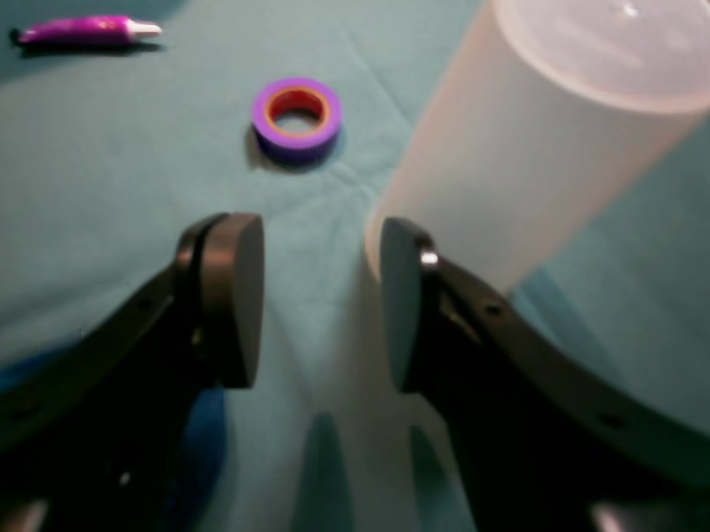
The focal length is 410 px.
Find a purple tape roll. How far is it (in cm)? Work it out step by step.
Pixel: (293, 148)
Edges: (252, 121), (340, 121)
Size in the image = 340 - 252 = 88 px
True size: about 4.6 cm
Distance from the camera = focal length * true size / size in the image = 410 * 4.6 / 88 = 21.4 cm
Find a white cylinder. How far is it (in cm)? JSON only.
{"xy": [586, 80], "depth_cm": 9.1}
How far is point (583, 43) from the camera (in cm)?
9.3
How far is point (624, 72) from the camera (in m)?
0.09
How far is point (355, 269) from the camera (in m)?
0.20
